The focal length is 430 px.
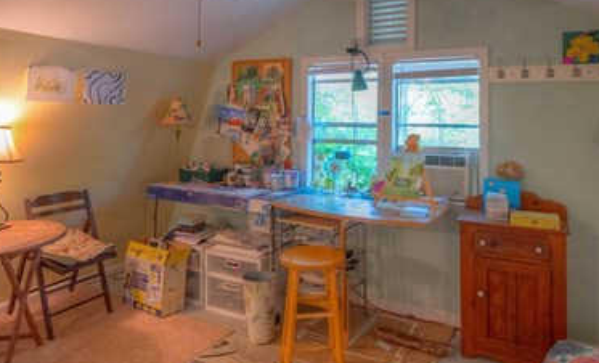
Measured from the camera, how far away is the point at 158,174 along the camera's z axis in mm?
4066

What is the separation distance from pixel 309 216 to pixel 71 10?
77.3 inches

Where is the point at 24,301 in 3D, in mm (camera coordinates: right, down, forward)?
(-1580, 684, 2597)

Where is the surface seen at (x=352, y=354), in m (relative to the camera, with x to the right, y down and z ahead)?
(0.33, 1.05, 2.66)

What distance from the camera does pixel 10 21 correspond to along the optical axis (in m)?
2.58

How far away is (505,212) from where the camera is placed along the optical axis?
245 cm

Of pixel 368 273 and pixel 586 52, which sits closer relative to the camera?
pixel 586 52

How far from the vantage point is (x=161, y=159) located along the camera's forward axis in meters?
4.03

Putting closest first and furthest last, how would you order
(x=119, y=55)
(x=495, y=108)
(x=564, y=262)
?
1. (x=564, y=262)
2. (x=495, y=108)
3. (x=119, y=55)

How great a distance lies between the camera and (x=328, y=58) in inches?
131

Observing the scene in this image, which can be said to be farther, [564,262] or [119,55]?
[119,55]

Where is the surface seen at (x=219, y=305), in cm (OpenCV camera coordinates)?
(-59, 92, 325)

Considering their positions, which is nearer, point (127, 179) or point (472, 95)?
point (472, 95)

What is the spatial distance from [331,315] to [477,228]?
99 centimetres

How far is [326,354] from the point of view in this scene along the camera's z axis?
2.66 m

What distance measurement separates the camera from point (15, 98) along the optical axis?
9.43ft

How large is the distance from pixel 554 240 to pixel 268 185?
2.08 metres

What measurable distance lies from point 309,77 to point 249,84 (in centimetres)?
59

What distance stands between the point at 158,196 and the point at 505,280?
2.74 m

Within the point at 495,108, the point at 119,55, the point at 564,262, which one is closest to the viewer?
the point at 564,262

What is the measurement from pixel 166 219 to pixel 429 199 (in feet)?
8.87

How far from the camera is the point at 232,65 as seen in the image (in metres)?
3.85

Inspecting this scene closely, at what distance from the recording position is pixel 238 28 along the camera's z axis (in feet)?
11.3
